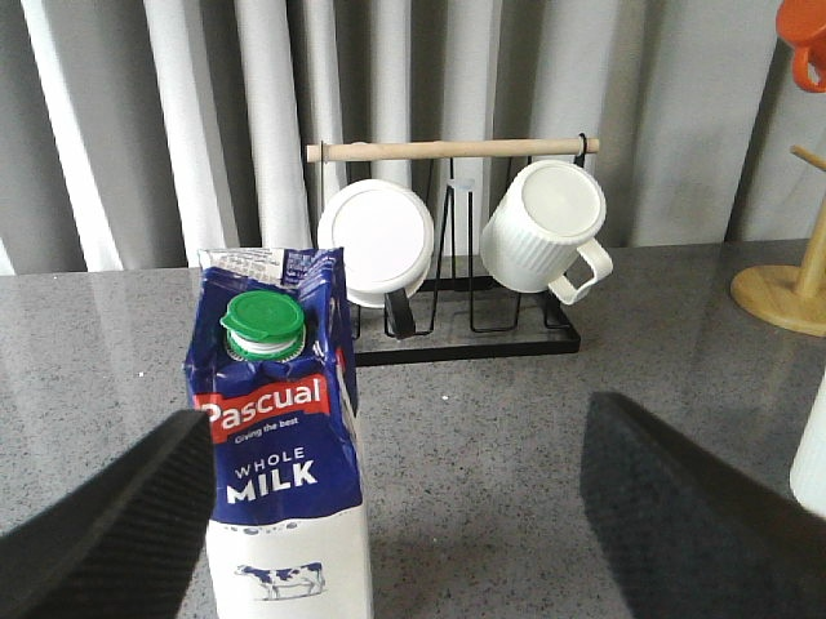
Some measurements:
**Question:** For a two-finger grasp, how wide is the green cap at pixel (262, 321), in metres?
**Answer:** 0.03 m.

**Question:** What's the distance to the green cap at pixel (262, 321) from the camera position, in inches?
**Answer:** 10 in.

